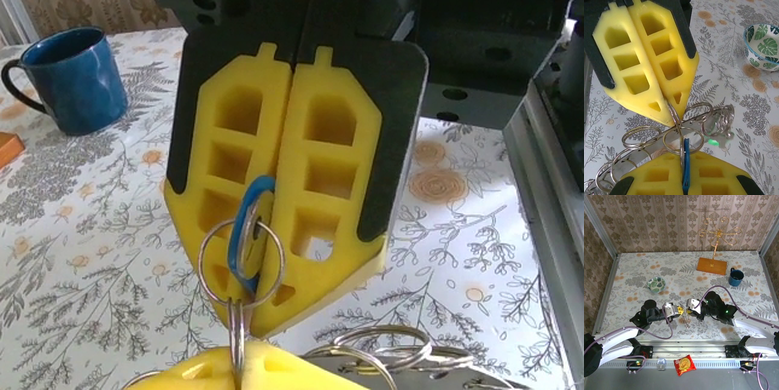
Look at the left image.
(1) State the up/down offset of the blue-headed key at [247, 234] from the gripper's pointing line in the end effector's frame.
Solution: up: 1.9 centimeters
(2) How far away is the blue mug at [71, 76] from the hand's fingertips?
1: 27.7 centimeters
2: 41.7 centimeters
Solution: 2
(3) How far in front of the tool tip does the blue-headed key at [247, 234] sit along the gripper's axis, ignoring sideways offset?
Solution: 2.0 centimeters
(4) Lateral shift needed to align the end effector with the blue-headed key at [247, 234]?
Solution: right: 0.2 centimeters
